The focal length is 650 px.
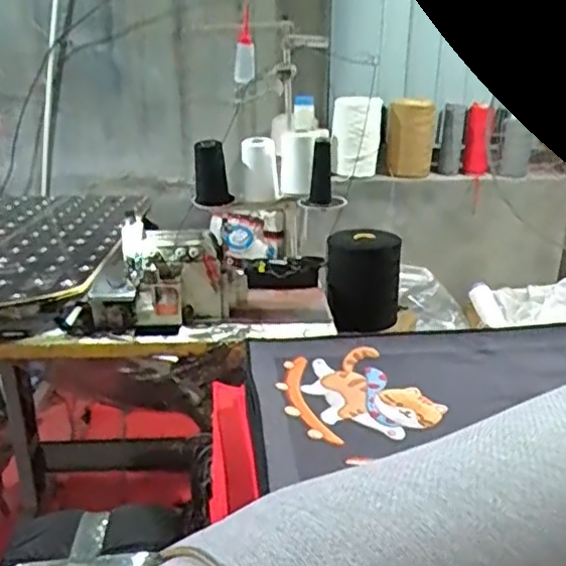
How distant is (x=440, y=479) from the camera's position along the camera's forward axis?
653mm

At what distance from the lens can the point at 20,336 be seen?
1.559 meters

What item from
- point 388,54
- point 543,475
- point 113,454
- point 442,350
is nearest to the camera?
point 543,475

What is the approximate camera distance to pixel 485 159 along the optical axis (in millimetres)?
2596

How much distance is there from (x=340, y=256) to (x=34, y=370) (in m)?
1.221

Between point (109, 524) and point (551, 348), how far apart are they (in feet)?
2.960

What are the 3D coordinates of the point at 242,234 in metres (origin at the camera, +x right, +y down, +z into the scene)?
(-0.160, -0.192, 2.563)

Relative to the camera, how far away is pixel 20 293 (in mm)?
1578

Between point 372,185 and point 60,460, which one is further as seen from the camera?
point 372,185

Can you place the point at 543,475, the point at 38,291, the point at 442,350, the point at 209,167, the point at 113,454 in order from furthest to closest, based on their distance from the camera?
the point at 113,454, the point at 209,167, the point at 38,291, the point at 442,350, the point at 543,475

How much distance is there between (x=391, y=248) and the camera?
199.1 centimetres

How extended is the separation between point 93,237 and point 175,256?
1.757 ft

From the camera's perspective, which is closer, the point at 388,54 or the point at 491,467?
the point at 491,467

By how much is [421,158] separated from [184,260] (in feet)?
4.612

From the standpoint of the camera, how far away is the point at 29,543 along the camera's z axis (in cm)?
121.1

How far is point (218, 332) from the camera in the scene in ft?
5.199

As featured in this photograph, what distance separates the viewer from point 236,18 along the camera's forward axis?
2658 millimetres

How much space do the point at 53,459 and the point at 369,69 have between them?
186.8 cm

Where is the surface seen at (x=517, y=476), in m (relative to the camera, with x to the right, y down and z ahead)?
(0.229, 0.190, 0.635)

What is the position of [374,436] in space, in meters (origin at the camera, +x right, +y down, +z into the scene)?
(0.141, 0.238, 1.006)

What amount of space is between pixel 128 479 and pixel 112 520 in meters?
0.888

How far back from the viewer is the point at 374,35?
8.247ft
